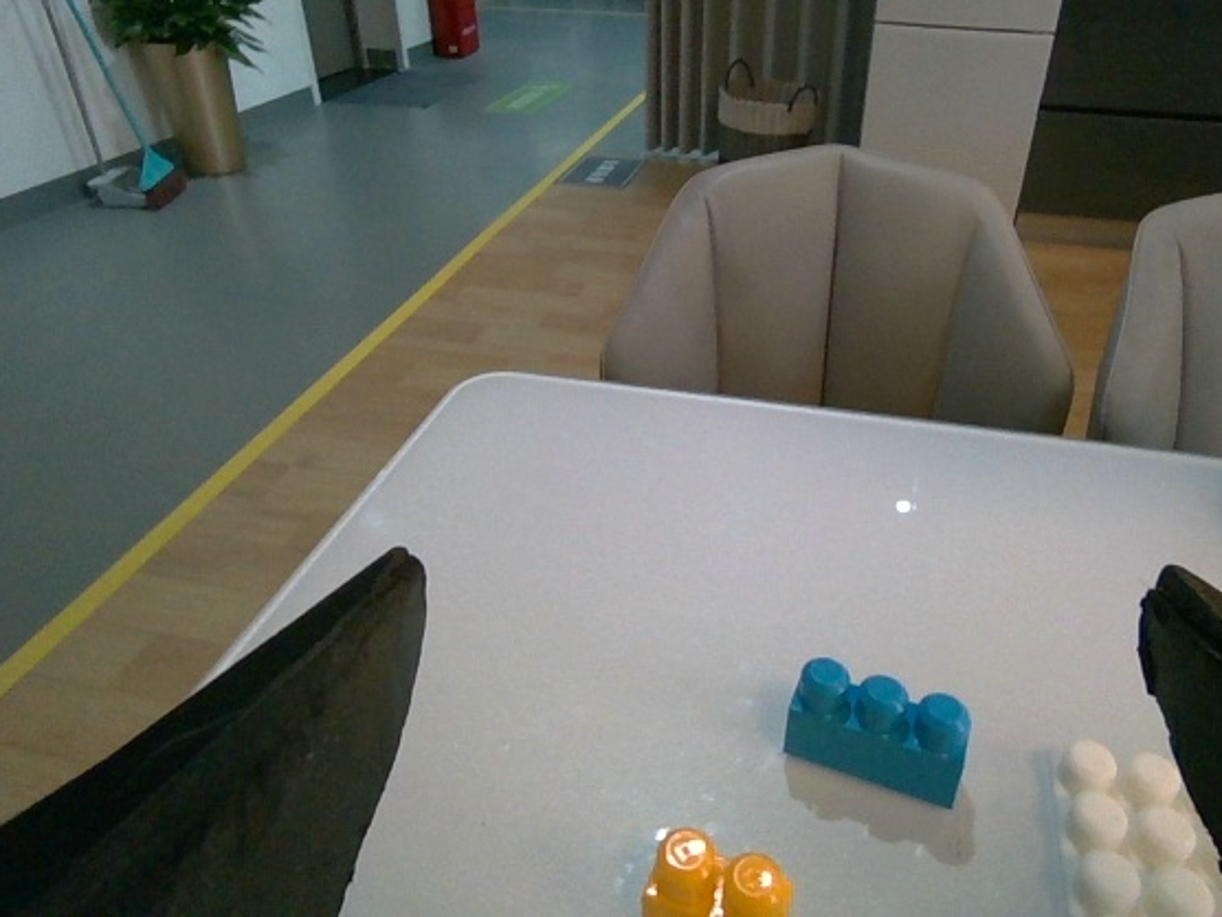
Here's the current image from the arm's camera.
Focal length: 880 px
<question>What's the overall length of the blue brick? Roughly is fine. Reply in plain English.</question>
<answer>That's around 9 centimetres.</answer>
